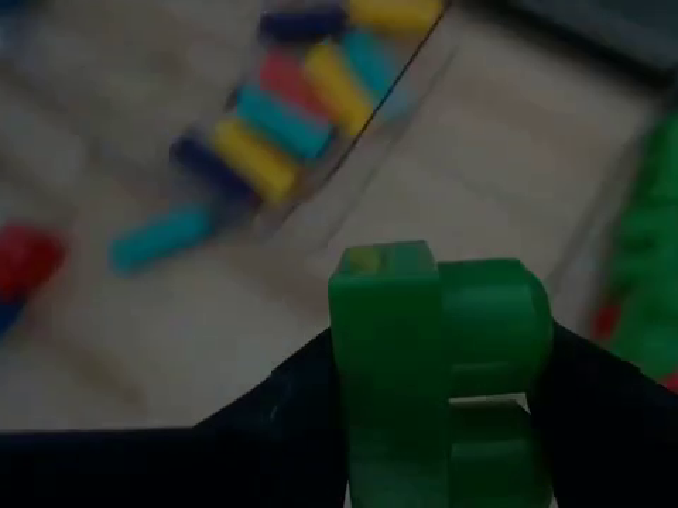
If something is placed just right of the cyan block near <302, 136> in the picture, is it on the side of the cyan block near <302, 136> that faces the red chunky block near <20, 258>?
[a] no
[b] yes
[a]
Does moving the red chunky block near <20, 258> to the image centre require decreasing its x-coordinate?
[a] no
[b] yes
[a]
Trimming the image from the top edge downward, which of the red chunky block near <20, 258> or the cyan block near <302, 136> stays visible longer?
[a] the cyan block
[b] the red chunky block
[b]
